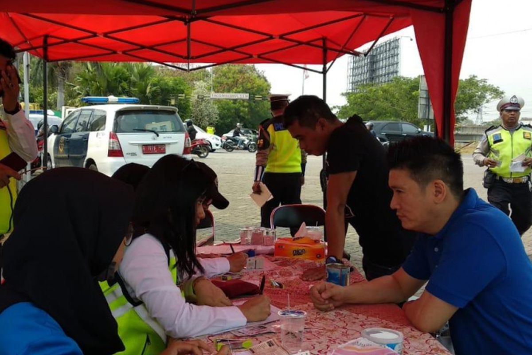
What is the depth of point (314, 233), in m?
3.250
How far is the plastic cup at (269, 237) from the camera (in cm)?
328.9
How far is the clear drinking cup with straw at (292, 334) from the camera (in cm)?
163.5
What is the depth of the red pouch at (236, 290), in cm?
220.1
